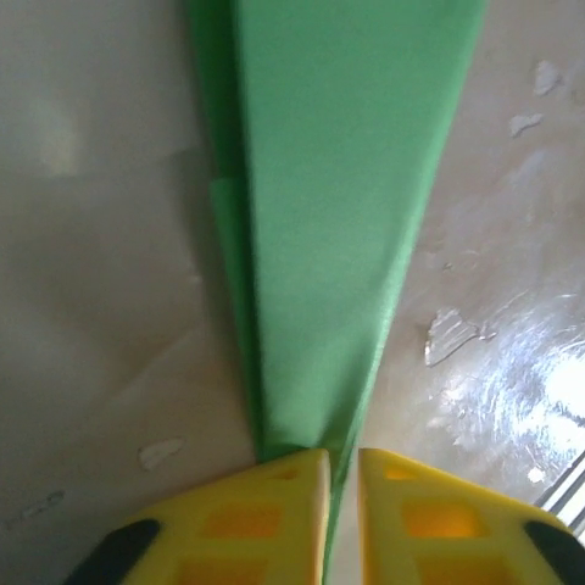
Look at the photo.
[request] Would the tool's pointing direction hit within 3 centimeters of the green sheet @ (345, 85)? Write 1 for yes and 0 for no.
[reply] 0
